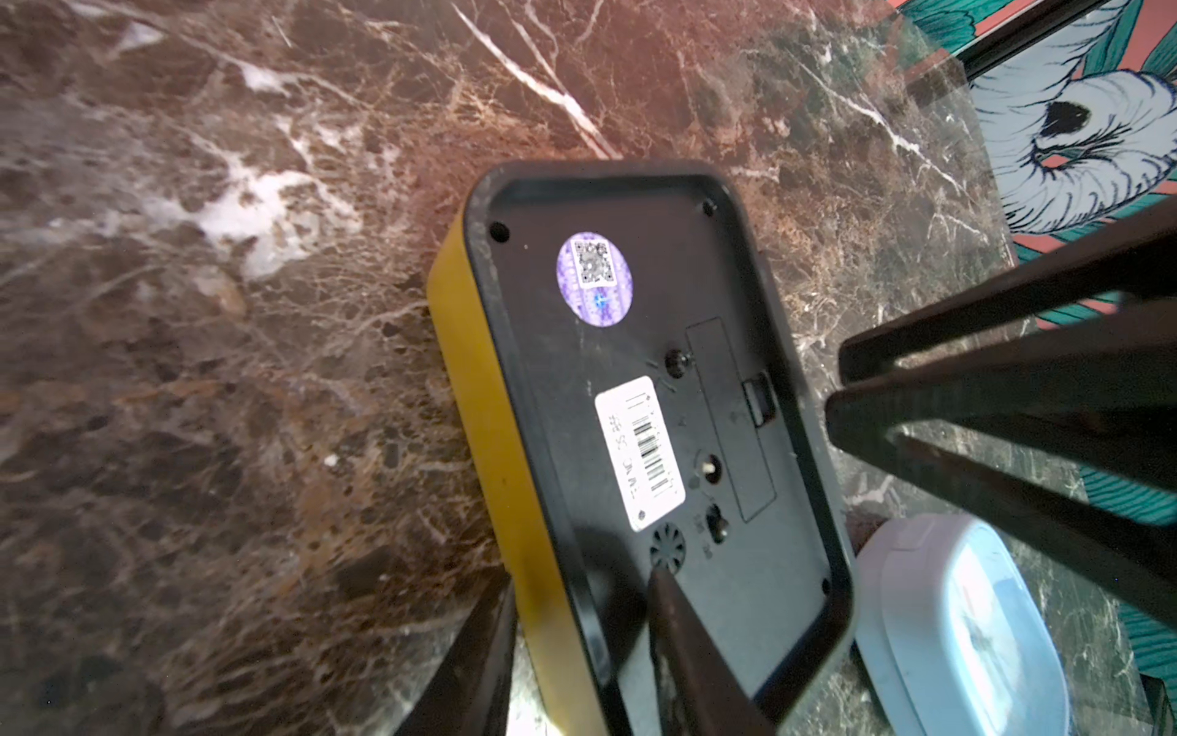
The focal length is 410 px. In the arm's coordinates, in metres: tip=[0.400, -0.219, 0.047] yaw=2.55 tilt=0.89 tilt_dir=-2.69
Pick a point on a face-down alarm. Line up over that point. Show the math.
Face-down alarm: pixel (669, 269)
Spot straight below the gripper: (578, 590)
Error right in the picture ≈ 0.026 m
Error up in the picture ≈ 0.079 m
Picture right, in the arm's axes = (cos(yaw), sin(yaw)) = (cos(2.55), sin(2.55)) = (-0.830, 0.558)
Picture up, in the arm's axes = (-sin(yaw), cos(yaw)) = (-0.558, -0.830)
Move = error right × picture right + error up × picture up = 0.026 × (-0.830, 0.558) + 0.079 × (-0.558, -0.830) = (-0.066, -0.051) m
New position = tip + move = (0.400, -0.219) + (-0.066, -0.051) = (0.334, -0.270) m
Distance to move = √((-0.066)² + (-0.051)²) = 0.083 m
Lined up already (within 0.02 m)? 0.083 ≥ 0.02, so no
